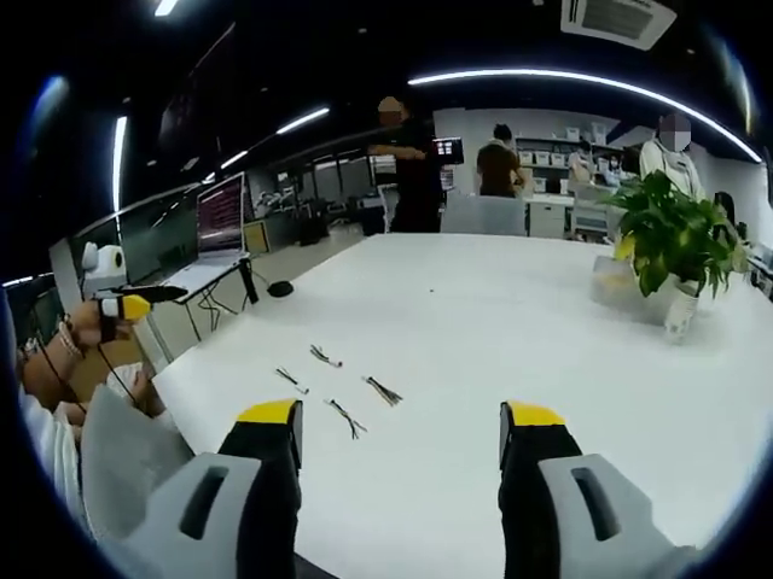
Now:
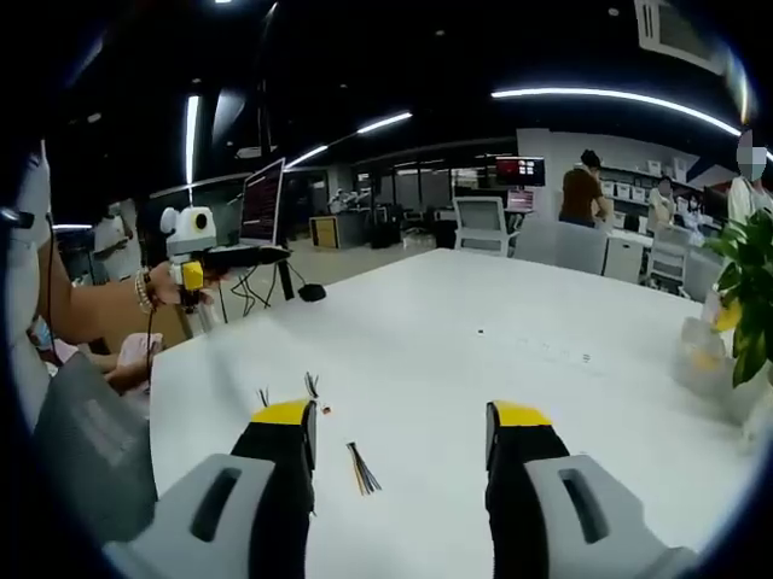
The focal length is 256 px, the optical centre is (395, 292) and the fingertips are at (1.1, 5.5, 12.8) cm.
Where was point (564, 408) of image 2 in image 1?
[513, 338]
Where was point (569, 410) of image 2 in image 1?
[517, 338]
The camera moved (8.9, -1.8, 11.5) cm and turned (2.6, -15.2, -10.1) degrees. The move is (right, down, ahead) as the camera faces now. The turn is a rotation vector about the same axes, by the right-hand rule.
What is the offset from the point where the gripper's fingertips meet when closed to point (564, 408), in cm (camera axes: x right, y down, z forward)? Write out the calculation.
Same point in image 1: (513, 338)
Lens distortion: too large to triangulate
Depth ≈ 25.8 cm
Right of the camera ≈ 22.4 cm
Down from the camera ≈ 15.3 cm
From the fingertips = (right, down, depth) − fingertips = (22.4, 15.3, 25.8) − (1.1, 5.5, 12.8) = (21.3, 9.8, 13.0) cm
Between the fingers? no
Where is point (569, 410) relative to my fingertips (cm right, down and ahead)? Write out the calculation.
Same point in image 1: (517, 338)
Lens distortion: too large to triangulate
Depth ≈ 25.2 cm
Right of the camera ≈ 22.9 cm
Down from the camera ≈ 15.5 cm
From the fingertips = (right, down, depth) − fingertips = (22.9, 15.5, 25.2) − (1.1, 5.5, 12.8) = (21.8, 10.0, 12.4) cm
Between the fingers? no
